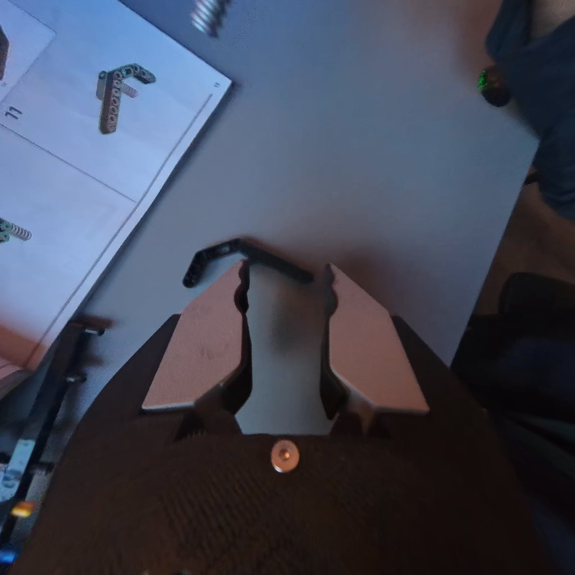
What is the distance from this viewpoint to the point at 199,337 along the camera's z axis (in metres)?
0.083

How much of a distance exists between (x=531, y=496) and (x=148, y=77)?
0.379 m

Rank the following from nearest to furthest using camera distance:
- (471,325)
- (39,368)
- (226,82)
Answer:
1. (39,368)
2. (226,82)
3. (471,325)

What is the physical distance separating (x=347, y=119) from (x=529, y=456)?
29.0 centimetres

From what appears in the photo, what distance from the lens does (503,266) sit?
1.171m

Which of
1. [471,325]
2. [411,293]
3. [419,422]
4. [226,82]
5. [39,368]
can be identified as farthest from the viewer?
[471,325]

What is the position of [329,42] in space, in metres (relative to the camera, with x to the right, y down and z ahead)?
(0.030, -0.175, 0.172)

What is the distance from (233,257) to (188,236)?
0.096 ft

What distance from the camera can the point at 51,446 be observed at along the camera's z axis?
0.420 feet

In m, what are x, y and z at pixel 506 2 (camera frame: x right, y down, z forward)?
(0.137, -0.178, 0.151)

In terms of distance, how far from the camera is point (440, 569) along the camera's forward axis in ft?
0.122

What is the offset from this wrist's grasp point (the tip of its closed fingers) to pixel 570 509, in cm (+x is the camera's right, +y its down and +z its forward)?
(18.8, 16.2, 0.8)

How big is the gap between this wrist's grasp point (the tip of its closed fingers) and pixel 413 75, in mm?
183

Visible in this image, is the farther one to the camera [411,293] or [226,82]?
[411,293]

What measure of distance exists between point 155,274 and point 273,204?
0.279 ft

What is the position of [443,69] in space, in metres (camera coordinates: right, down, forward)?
(0.126, -0.176, 0.195)

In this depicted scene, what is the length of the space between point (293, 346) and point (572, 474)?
0.710 feet

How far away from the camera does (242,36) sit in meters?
0.157

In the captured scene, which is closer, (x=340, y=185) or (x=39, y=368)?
(x=39, y=368)

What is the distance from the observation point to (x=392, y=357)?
76 millimetres

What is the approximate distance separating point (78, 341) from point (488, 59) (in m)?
0.368

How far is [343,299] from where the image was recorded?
0.101 m

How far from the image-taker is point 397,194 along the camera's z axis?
0.182 meters

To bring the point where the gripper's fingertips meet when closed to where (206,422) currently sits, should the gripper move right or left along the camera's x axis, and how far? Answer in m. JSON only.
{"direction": "left", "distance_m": 0.021}

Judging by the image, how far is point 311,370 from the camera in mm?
162

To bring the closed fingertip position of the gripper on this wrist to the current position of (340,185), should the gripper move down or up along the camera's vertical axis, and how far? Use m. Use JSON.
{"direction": "up", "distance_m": 0.057}

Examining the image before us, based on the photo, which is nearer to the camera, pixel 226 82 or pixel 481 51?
pixel 226 82
